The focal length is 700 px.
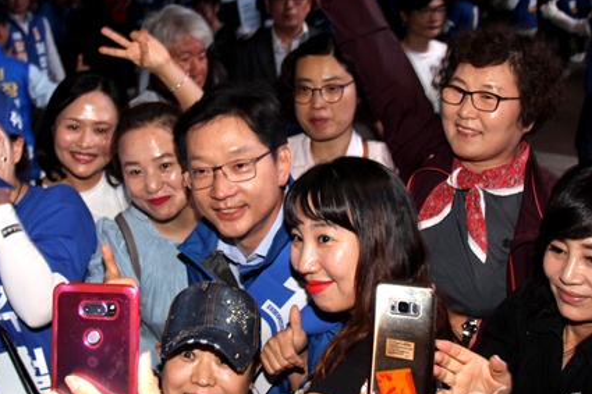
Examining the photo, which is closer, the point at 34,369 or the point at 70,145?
the point at 34,369

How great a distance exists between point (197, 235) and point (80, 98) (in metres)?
1.01

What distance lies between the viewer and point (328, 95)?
10.2 ft

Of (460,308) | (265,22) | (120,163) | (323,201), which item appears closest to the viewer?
(323,201)

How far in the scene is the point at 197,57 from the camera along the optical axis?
4.07m

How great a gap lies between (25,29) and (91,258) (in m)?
4.81

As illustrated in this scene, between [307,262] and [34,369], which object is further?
[34,369]

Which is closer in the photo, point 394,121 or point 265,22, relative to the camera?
point 394,121

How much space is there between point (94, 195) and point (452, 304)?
1709 millimetres

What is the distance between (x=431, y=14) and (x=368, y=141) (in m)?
1.82

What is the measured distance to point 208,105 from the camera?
7.76ft

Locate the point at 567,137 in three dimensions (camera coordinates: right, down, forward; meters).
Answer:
(3.19, -0.71, 8.30)

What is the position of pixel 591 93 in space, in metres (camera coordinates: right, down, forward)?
(2.84, -0.99, 6.79)

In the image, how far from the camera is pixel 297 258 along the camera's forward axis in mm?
1927

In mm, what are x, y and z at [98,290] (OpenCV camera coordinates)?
(-391, 184, 1378)

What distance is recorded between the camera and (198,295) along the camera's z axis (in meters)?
1.86

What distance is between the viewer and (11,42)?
6.39m

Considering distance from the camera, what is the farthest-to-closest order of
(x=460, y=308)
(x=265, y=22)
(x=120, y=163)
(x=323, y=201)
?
(x=265, y=22), (x=120, y=163), (x=460, y=308), (x=323, y=201)

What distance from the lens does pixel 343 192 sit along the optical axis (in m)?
1.86

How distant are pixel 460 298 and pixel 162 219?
1133mm

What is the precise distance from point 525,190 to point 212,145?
1040 mm

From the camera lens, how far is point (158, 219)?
2.67 meters

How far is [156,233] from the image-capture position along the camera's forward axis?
2634 mm
